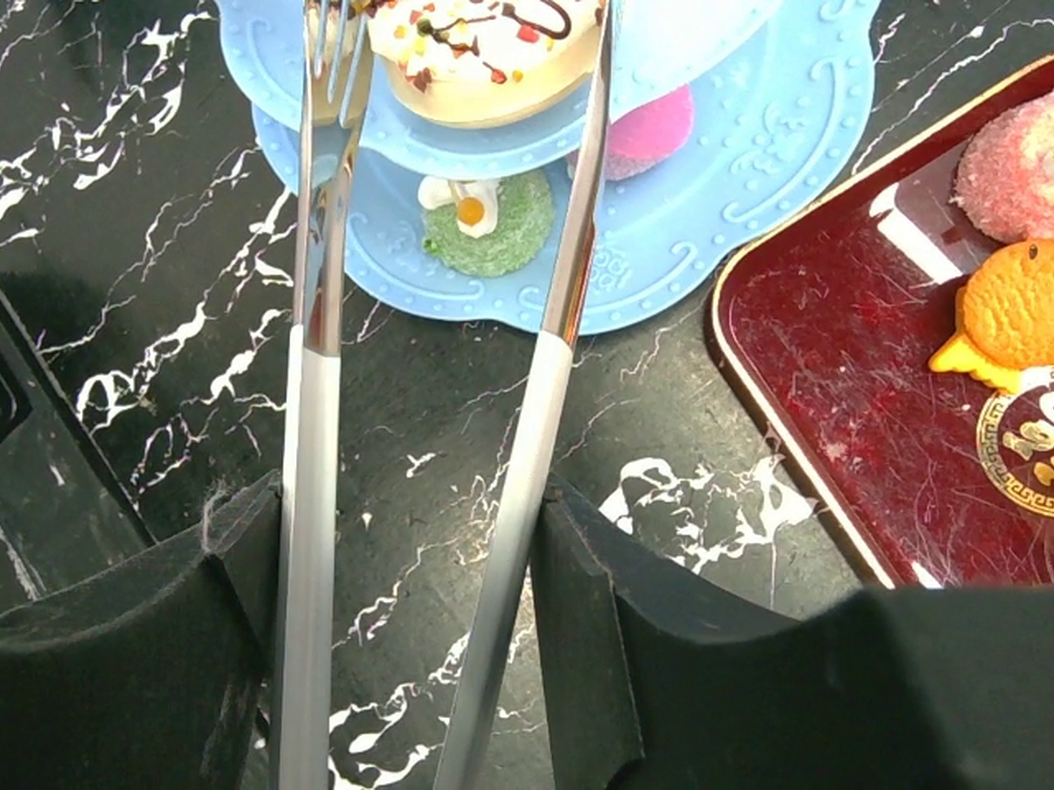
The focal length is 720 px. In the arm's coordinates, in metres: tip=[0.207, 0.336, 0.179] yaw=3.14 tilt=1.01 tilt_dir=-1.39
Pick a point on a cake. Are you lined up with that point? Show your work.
Cake: pixel (1051, 168)
Where the gripper would land if lowered straight down: (535, 485)
Offset right in the picture ≈ 0.179 m
Offset up in the picture ≈ 0.101 m
Picture right, in the arm's axes = (cos(yaw), sin(yaw)) = (cos(3.14), sin(3.14)) = (-1.000, 0.002)
Picture up, in the arm's axes = (-sin(yaw), cos(yaw)) = (-0.002, -1.000)
Move = offset right × picture right + offset up × picture up = 0.179 × (-1.000, 0.002) + 0.101 × (-0.002, -1.000) = (-0.179, -0.101) m
New position = tip + move = (0.207, 0.336) + (-0.179, -0.101) = (0.028, 0.235) m
Distance to move = √((-0.179)² + (-0.101)²) = 0.206 m
Lined up (within 0.02 m)? 0.206 ≥ 0.02, so no
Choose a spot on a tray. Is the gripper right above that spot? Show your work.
Tray: pixel (949, 489)
Where the gripper would land if lowered straight down: (535, 485)
Offset right in the picture ≈ 0.155 m
Offset up in the picture ≈ -0.003 m
Picture right, in the arm's axes = (cos(yaw), sin(yaw)) = (cos(3.14), sin(3.14)) = (-1.000, 0.002)
Picture up, in the arm's axes = (-sin(yaw), cos(yaw)) = (-0.002, -1.000)
Move = offset right × picture right + offset up × picture up = 0.155 × (-1.000, 0.002) + (-0.003) × (-0.002, -1.000) = (-0.155, 0.003) m
New position = tip + move = (0.207, 0.336) + (-0.155, 0.003) = (0.052, 0.339) m
Distance to move = √((-0.155)² + 0.003²) = 0.155 m
Lined up (within 0.02 m)? 0.155 ≥ 0.02, so no
